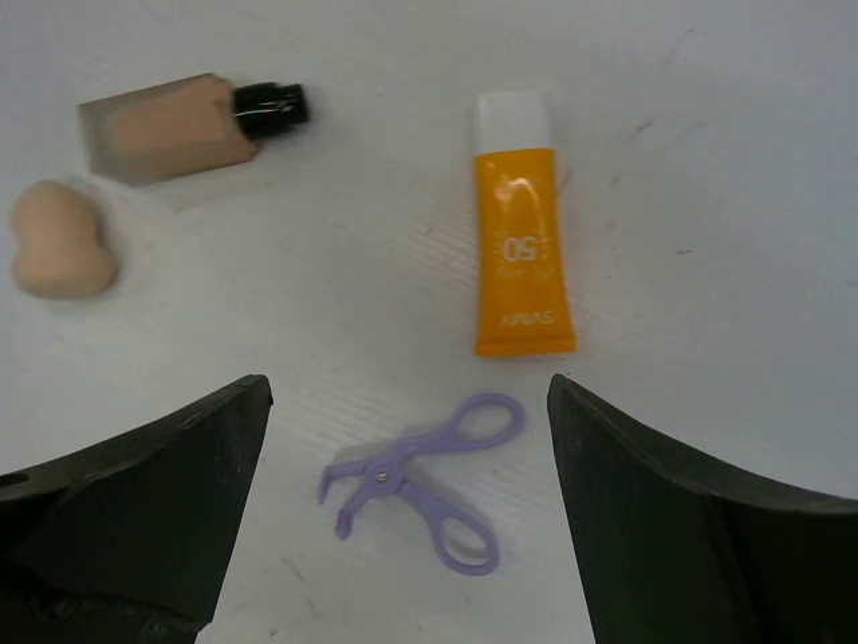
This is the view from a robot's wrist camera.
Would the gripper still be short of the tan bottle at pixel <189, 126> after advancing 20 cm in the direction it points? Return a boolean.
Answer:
False
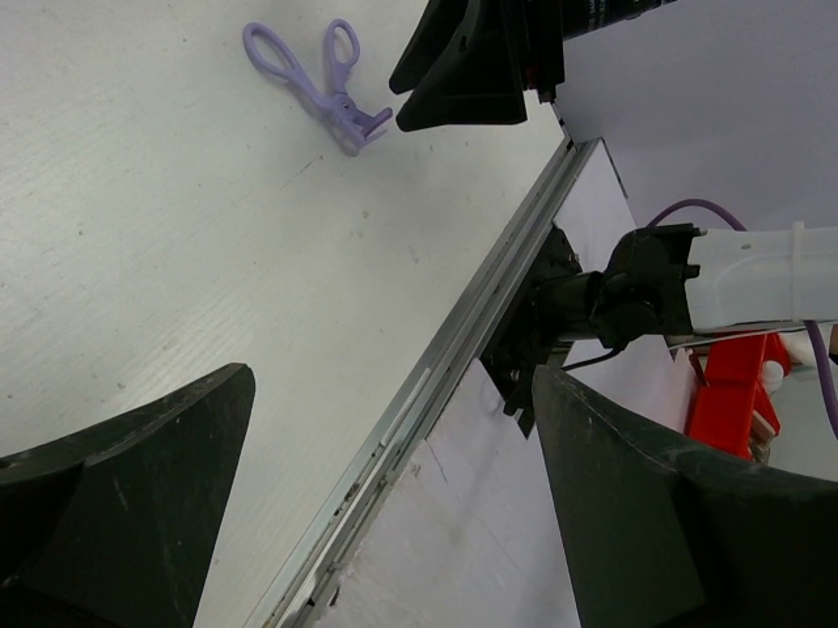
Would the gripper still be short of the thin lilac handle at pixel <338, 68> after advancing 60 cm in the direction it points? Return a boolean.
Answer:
False
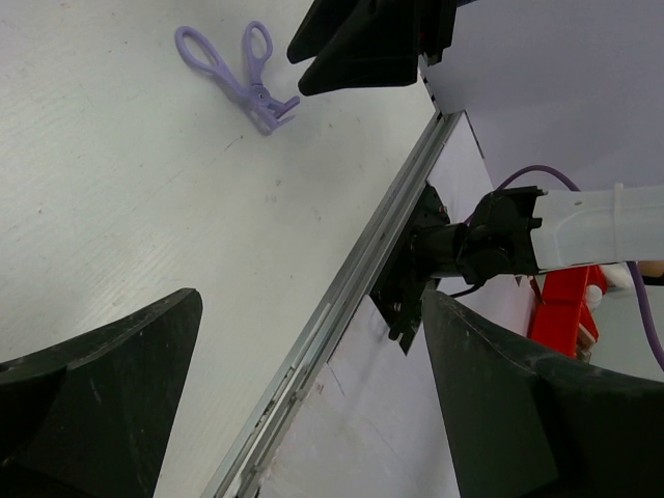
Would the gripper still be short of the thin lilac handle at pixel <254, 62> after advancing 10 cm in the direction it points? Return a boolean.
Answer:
True
